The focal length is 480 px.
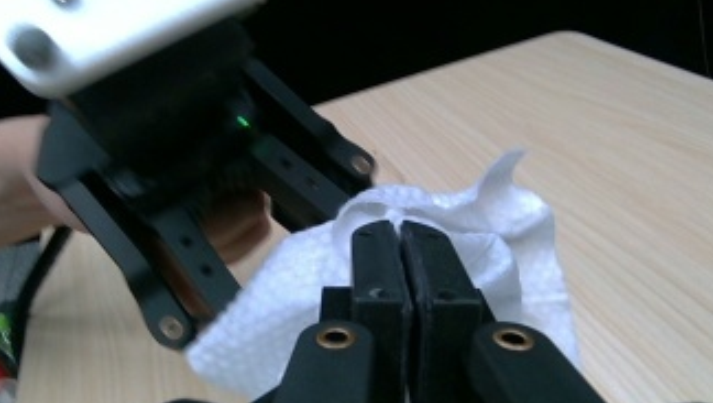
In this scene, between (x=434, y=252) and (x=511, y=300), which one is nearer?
(x=434, y=252)

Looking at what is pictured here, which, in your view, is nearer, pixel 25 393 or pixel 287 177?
pixel 287 177

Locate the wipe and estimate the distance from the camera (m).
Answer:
(476,234), 0.120 m

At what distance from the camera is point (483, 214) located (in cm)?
12.6

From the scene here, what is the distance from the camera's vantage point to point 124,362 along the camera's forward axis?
0.910 ft

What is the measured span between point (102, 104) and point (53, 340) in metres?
0.259

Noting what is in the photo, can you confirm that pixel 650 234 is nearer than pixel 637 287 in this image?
No

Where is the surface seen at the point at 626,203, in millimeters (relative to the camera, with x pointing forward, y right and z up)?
(332, 186, -2)

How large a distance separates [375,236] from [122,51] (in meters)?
0.063

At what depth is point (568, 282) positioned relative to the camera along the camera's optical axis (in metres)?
0.283

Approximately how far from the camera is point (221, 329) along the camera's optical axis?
10.4 cm

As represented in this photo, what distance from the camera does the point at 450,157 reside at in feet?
1.325

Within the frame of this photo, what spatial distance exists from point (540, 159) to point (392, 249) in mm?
328

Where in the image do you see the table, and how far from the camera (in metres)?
(674,214), 0.317 metres

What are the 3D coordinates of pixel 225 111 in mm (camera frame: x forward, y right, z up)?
(146, -40, 27)

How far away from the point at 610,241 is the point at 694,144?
0.462ft

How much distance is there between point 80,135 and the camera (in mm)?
136

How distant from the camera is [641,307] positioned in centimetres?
26.4

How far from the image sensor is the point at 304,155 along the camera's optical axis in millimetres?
160
